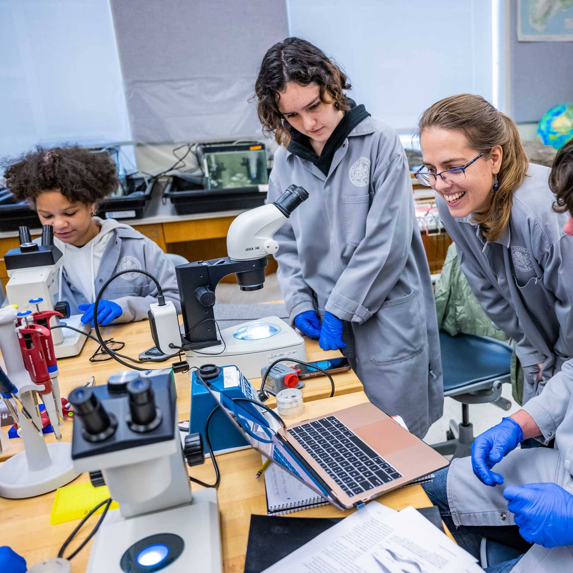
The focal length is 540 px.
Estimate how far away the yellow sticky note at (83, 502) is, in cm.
92.4
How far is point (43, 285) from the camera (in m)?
1.478
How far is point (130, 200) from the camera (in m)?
2.922
